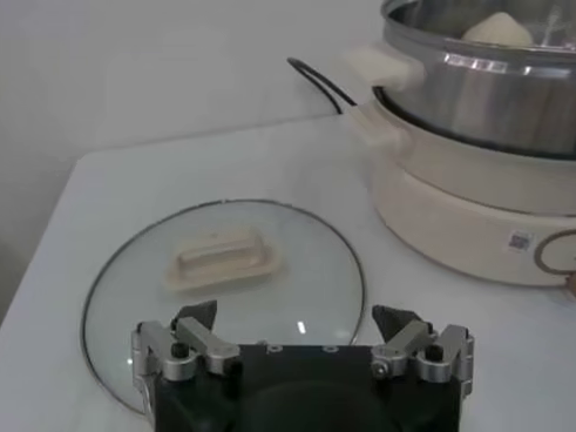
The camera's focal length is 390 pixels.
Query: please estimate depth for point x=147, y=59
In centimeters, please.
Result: 57.3
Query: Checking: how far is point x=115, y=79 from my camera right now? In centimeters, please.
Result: 57.9
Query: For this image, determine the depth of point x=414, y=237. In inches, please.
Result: 16.4
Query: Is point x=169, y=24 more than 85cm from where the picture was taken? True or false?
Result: false
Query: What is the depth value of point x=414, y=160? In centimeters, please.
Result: 37.2
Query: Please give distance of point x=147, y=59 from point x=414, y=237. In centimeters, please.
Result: 46.1
